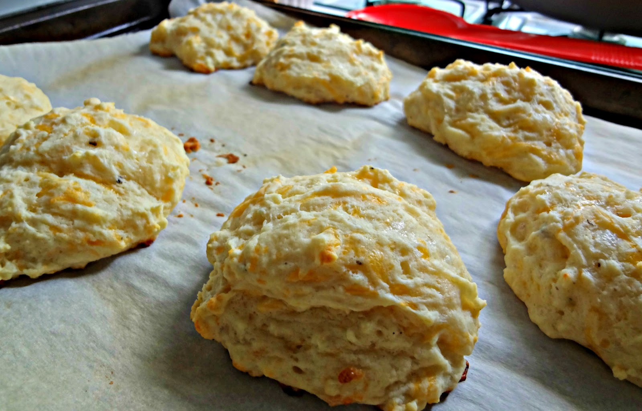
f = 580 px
longest extent of the biscuit located at [501, 117]:
7.2 centimeters
the biscuit located at [501, 117] range from camera:
23.5 centimeters
